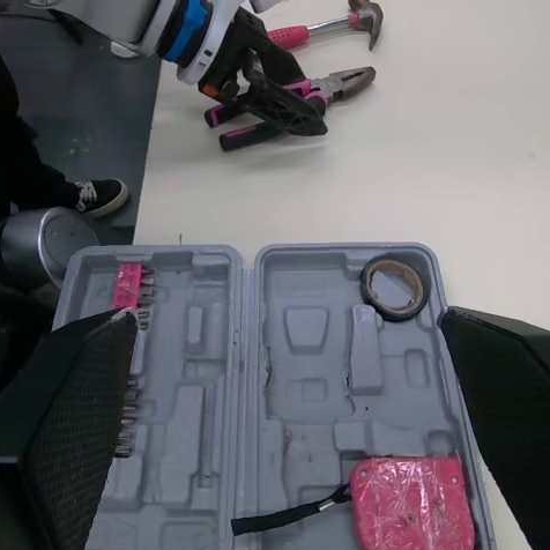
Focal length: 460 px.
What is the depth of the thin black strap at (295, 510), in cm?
23.6
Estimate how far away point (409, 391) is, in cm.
26.4
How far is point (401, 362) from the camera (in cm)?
27.2
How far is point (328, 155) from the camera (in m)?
0.37
